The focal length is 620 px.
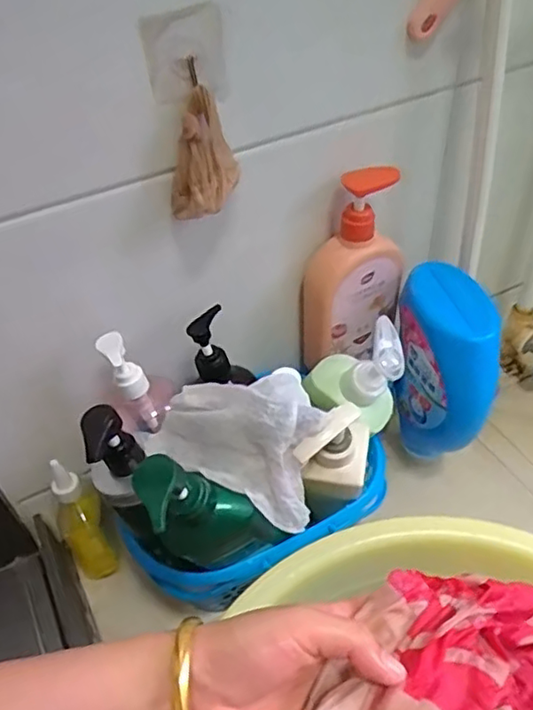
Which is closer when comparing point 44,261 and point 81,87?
point 81,87

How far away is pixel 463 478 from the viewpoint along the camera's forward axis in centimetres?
71.6

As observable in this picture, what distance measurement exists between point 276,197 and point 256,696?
38.1cm

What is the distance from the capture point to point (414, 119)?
0.558 metres

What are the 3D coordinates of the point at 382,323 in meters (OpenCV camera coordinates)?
(0.096, -0.026, 0.510)

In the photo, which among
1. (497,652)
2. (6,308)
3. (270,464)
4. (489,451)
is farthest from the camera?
(489,451)

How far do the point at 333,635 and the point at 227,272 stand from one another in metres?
0.344

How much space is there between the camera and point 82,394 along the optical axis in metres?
0.609

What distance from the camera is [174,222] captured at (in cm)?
51.7

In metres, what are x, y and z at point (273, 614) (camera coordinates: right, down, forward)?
(0.004, 0.132, 0.311)

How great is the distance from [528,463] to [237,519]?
41.7cm

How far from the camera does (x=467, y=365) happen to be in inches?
21.43

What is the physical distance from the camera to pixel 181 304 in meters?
0.565

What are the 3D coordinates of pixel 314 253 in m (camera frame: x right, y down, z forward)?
(0.046, -0.097, 0.592)

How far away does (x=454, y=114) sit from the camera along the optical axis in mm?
581

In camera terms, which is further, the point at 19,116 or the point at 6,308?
the point at 6,308

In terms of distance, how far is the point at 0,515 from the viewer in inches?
22.69

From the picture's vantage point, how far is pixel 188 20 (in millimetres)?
431

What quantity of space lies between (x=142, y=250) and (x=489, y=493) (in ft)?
1.548

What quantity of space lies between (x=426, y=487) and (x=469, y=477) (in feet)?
0.169

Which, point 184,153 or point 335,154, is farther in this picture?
point 335,154

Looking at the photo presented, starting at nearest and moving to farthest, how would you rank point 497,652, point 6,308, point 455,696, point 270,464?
point 455,696, point 497,652, point 270,464, point 6,308

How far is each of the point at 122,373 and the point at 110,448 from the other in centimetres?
7.2
